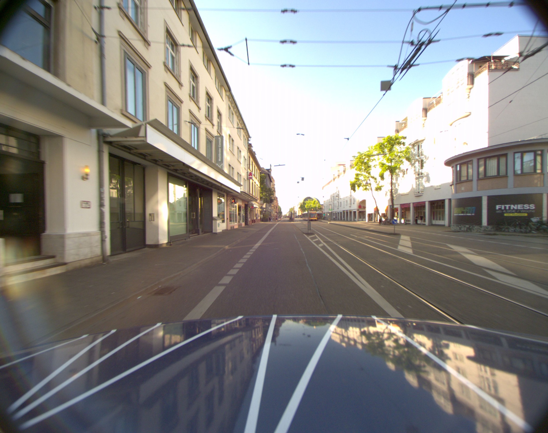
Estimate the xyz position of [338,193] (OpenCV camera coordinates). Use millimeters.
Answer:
(23764, -9226, 72182)

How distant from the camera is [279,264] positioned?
8.96 meters

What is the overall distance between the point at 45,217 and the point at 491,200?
24.6 metres

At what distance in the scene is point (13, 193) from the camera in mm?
4702

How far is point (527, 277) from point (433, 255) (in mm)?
4488

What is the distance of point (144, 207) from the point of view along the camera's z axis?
27.4 ft

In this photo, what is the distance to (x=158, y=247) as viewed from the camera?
27.8 ft

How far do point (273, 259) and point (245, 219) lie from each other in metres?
19.0

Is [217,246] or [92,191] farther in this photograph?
[217,246]

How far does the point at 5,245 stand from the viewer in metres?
4.68

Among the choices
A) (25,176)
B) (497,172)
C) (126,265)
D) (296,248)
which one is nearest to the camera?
(25,176)

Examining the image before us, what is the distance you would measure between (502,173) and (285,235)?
19.3 m

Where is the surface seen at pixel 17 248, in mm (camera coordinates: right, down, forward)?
(-6198, 713, 4625)

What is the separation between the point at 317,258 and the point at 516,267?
30.0 feet

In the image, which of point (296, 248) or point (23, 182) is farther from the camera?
point (296, 248)

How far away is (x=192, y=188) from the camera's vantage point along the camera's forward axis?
41.7 feet

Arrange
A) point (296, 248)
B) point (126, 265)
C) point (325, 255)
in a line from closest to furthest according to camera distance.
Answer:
point (126, 265) → point (325, 255) → point (296, 248)

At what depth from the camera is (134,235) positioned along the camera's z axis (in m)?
8.30

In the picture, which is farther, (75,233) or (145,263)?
(145,263)

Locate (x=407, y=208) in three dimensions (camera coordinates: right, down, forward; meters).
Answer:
(21.81, -1.65, 31.58)

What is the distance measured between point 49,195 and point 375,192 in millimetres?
47911

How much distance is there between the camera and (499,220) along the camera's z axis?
47.8 ft

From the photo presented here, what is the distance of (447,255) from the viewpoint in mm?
11781
